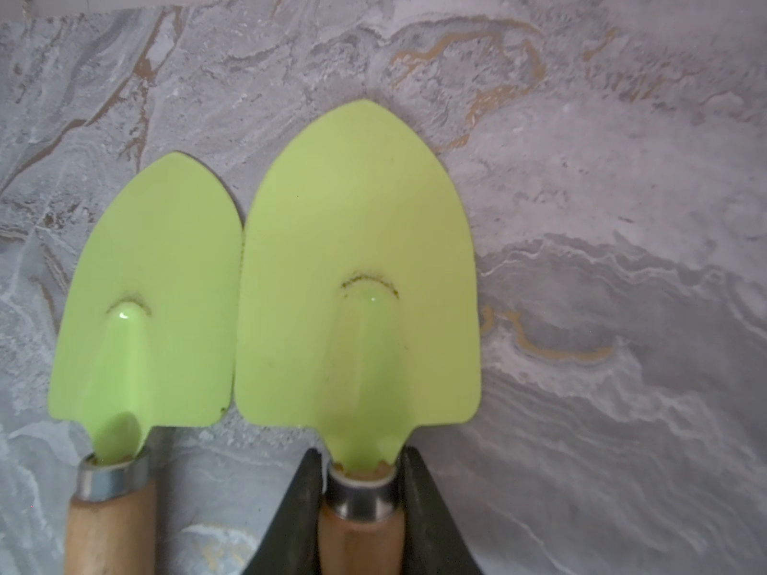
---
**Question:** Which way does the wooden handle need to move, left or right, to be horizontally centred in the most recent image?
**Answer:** right

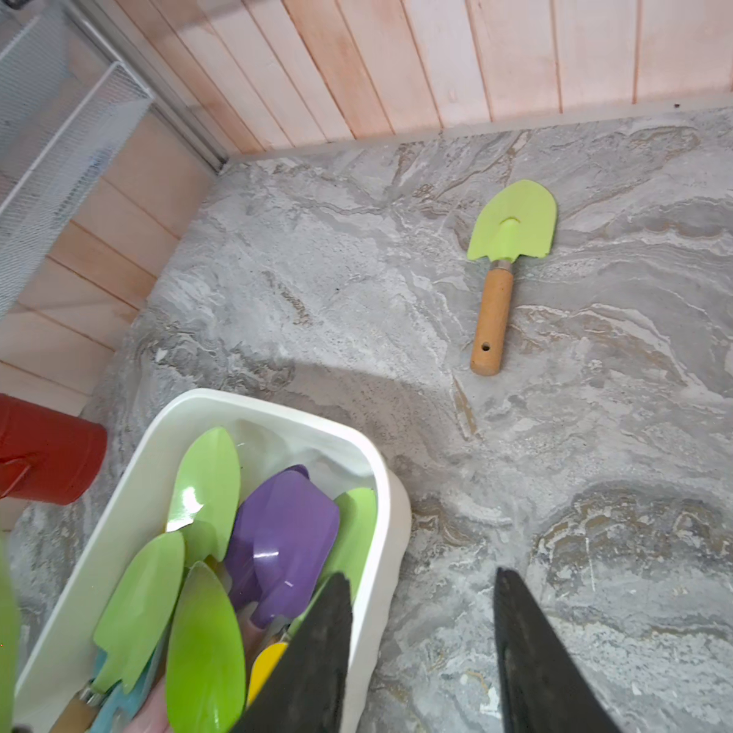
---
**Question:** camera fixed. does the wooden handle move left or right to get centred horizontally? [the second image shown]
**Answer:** left

